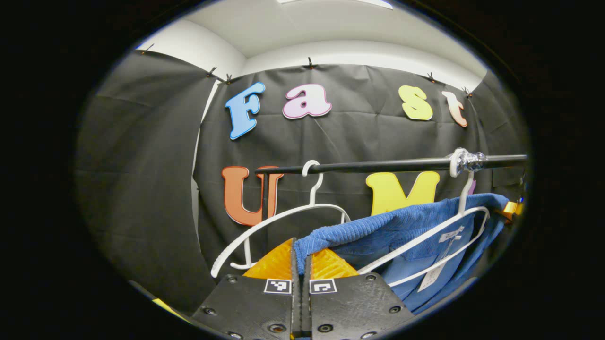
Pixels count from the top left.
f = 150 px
> The surface at (409, 224) is it farther from camera than the black rail at (378, 166)?
Nope
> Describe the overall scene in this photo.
A gripper with orange-tipped fingers reaches toward a blue garment near a dark rail with white hangers. Behind it, large colorful letters are fixed to black fabric covering the walls. The view is rounded by a wide-angle lens, with black around the edges.
> What's the z-distance of the surface at (363, 174) from the camera?
Approximately 21.1 inches
> Determine whether the surface at (217, 164) is positioned at a distance of less than 40 inches from the camera.
Yep
> Is the blue ribbed garment at (406, 226) farther from the camera than the surface at (317, 119)?
Nope
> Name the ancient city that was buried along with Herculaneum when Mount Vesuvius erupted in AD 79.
Pompeii was buried by that eruption.
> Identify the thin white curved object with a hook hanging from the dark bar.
It is a white clothes hanger.
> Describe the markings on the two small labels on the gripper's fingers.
They have black-and-white blocky square patterns, like fiducial markers.
